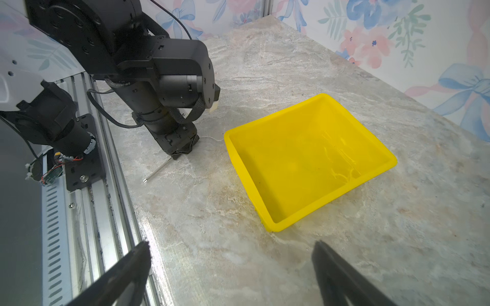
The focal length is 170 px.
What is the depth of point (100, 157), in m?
0.382
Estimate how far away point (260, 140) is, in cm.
37.2
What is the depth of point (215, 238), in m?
0.297
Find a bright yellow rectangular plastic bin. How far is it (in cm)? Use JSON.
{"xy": [305, 153], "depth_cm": 37.0}
